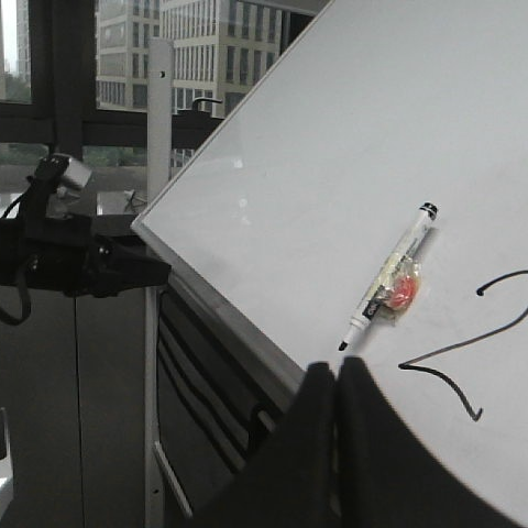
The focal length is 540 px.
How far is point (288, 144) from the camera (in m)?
0.730
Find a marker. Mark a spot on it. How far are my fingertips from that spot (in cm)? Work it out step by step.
Where the fingertips would meet: pixel (342, 398), depth ≈ 11.7 cm
Marker: pixel (409, 241), depth ≈ 44.8 cm
Ahead = object depth − fingertip depth = 44.8 − 11.7 = 33.1 cm
Right of the fingertips ≈ 5.8 cm
Down from the fingertips ≈ -4.1 cm
Distance = √(ahead² + right² + down²) = √(33.1² + 5.8² + (-4.1)²) = 33.9 cm
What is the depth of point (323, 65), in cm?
81.9
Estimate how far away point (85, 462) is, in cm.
107.1
